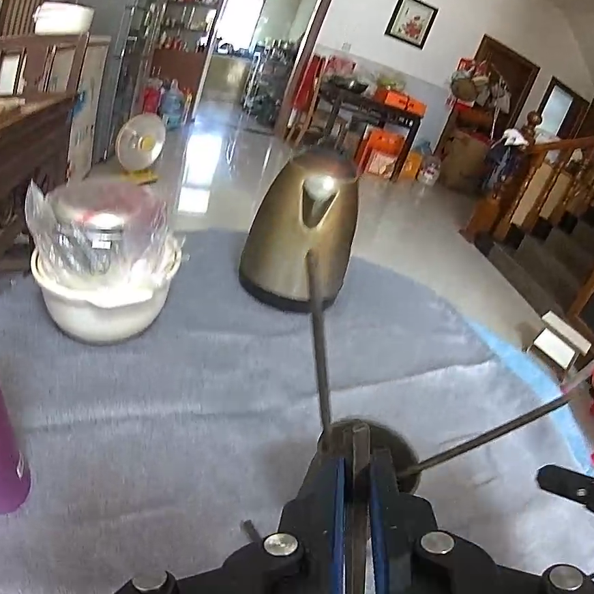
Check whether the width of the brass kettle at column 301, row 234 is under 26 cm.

yes

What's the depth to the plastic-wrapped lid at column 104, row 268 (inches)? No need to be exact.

14 in or so.

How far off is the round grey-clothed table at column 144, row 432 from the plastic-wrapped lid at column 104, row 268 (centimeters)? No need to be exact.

That's roughly 16 cm.

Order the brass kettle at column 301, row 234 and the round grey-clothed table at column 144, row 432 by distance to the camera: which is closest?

The closer one is the round grey-clothed table.

